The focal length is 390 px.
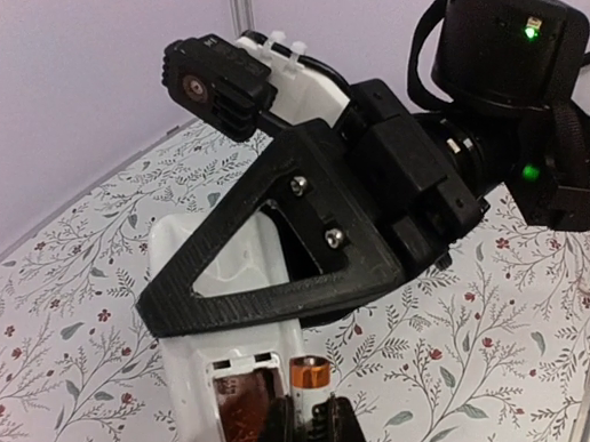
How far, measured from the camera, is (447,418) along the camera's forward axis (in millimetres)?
292

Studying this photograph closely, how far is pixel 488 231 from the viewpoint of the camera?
44.5 centimetres

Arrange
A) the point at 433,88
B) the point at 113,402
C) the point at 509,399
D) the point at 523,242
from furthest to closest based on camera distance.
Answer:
the point at 433,88 > the point at 523,242 > the point at 113,402 > the point at 509,399

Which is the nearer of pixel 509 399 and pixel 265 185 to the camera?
pixel 265 185

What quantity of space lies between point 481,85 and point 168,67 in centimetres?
14.2

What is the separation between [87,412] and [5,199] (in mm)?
363

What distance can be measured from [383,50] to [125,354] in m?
0.581

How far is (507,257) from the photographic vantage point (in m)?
0.413

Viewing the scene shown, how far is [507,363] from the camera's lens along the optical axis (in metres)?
0.320

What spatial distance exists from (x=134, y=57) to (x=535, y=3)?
24.42 inches

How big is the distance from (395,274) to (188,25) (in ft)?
2.244

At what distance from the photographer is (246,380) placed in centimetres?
11.4

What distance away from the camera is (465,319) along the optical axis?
363mm

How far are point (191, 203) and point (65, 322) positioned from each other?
233mm

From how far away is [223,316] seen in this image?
0.112 meters

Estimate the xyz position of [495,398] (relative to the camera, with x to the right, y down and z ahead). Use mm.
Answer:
(181, 162, 298)

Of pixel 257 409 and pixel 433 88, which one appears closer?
pixel 257 409

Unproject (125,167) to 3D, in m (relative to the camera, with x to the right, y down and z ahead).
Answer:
(-0.287, -0.090, 0.613)

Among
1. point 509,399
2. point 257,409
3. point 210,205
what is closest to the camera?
point 257,409

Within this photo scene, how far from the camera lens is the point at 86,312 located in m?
0.403

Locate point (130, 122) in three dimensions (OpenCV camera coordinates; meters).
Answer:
(-0.289, -0.171, 0.629)

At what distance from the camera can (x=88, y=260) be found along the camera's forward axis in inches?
18.24

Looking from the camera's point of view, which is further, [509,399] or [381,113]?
[509,399]
